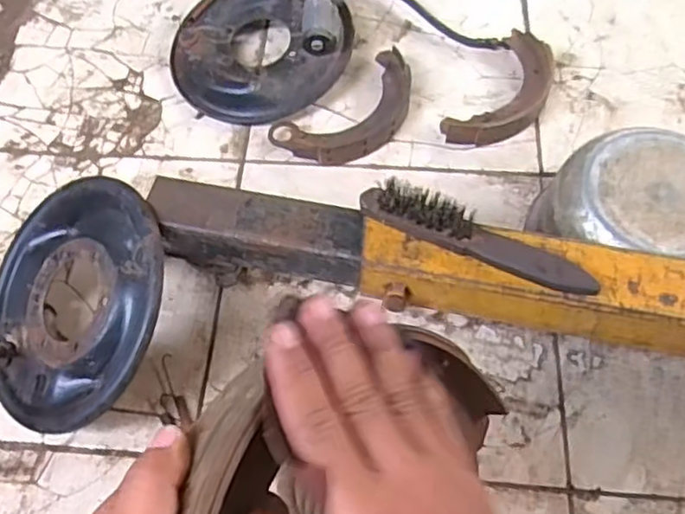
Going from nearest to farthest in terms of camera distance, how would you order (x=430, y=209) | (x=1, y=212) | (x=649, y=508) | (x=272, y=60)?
1. (x=430, y=209)
2. (x=649, y=508)
3. (x=1, y=212)
4. (x=272, y=60)

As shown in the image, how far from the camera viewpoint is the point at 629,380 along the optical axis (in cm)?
75.3

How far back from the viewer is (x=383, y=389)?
0.28m

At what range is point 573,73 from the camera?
0.95m

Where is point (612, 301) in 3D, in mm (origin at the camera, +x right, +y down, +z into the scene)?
(247, 41, 611)

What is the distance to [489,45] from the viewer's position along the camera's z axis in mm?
983

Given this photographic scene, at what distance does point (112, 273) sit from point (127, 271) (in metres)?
0.02

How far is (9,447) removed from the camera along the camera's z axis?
28.32 inches

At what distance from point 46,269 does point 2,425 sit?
7.24 inches

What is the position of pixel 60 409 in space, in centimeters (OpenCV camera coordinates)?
(-29.1, 15.7, 66.6)

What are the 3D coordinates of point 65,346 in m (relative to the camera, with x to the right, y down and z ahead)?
(-0.294, 0.095, 0.686)

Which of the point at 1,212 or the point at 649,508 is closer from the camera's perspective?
the point at 649,508

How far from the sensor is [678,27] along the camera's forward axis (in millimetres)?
983

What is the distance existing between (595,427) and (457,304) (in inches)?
8.92

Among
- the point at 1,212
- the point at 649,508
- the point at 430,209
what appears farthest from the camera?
the point at 1,212

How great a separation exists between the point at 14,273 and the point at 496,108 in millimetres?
658

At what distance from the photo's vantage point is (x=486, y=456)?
2.338ft

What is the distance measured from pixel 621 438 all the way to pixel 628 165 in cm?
29.8

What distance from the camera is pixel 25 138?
927 millimetres

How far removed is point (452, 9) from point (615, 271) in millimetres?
569

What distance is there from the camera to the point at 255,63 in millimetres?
977

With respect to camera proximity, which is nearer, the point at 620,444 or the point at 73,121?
the point at 620,444

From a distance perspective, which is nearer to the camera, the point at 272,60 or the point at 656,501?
the point at 656,501
